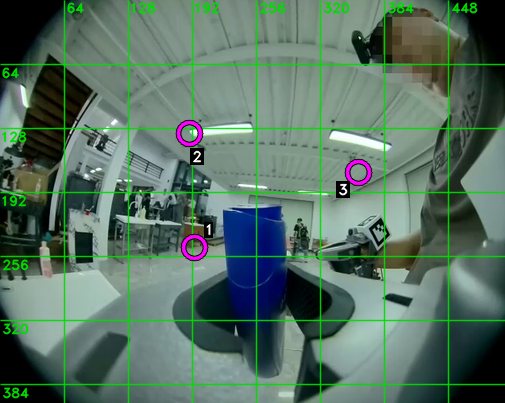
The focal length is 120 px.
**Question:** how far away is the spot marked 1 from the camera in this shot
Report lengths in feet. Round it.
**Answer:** Around 12 feet

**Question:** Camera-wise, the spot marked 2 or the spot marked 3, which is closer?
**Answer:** The spot marked 2

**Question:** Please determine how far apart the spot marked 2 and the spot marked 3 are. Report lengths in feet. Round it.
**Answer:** Around 16 feet

